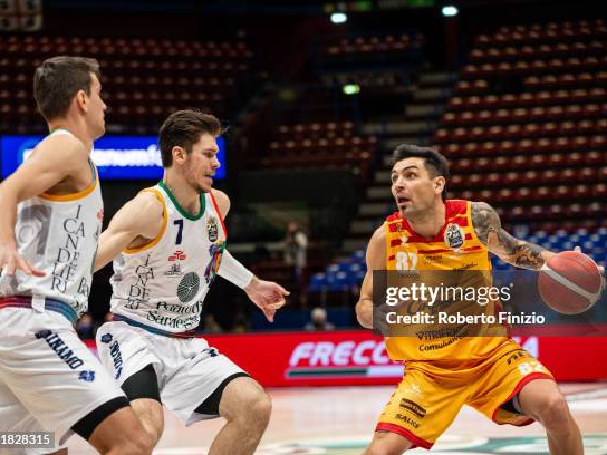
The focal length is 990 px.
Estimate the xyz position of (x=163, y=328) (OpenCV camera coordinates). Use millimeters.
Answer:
(-686, 494, 4865)

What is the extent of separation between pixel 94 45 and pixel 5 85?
2438 mm

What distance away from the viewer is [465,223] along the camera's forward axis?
5.13 meters

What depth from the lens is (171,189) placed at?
4.95m

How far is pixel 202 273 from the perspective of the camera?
4.98 metres

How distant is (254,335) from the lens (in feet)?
45.3

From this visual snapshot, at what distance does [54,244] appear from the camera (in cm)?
368

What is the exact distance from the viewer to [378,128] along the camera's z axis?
22.4 metres

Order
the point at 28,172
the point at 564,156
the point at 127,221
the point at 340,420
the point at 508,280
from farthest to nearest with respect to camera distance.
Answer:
the point at 564,156 → the point at 508,280 → the point at 340,420 → the point at 127,221 → the point at 28,172

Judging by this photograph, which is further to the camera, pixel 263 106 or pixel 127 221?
pixel 263 106

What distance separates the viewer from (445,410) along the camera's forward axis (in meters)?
4.83

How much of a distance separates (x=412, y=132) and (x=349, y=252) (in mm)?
4156

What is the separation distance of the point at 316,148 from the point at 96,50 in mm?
5511

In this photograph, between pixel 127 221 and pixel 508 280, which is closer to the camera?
pixel 127 221

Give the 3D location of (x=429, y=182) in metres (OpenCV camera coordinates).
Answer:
(0.65, -0.23, 5.13)

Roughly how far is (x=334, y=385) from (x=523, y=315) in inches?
151

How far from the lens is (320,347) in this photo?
13.6 meters

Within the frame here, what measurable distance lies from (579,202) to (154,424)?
1504 cm

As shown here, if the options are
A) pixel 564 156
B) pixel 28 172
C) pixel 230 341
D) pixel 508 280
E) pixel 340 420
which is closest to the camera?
pixel 28 172

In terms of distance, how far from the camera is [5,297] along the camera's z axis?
368cm

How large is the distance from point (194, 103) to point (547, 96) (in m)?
7.33

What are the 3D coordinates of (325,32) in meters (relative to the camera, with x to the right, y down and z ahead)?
(0.56, -4.99, 25.42)

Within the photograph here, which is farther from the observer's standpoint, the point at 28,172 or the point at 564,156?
the point at 564,156
